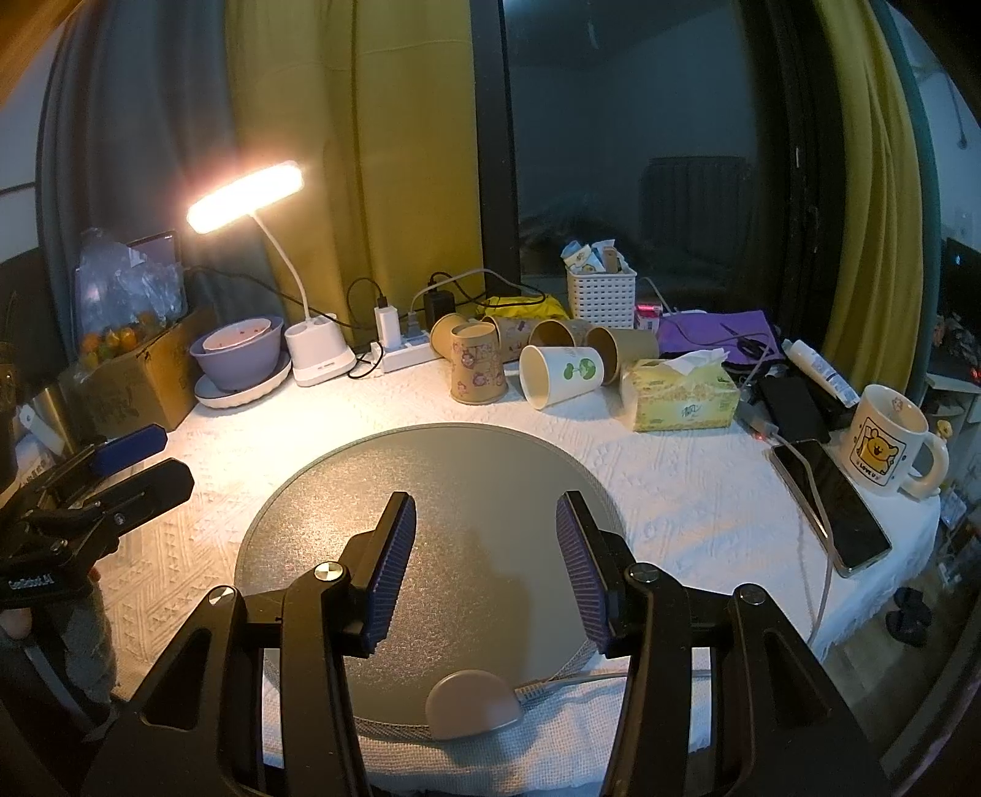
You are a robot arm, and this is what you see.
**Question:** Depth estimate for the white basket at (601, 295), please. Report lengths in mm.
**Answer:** About 532 millimetres.

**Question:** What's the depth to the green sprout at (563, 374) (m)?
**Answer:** About 0.403 metres.

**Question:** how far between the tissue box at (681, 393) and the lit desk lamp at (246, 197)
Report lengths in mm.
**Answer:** About 537 millimetres.

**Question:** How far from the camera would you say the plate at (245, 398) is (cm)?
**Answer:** About 47.1 centimetres.

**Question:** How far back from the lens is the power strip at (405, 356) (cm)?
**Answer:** About 55.7 centimetres.

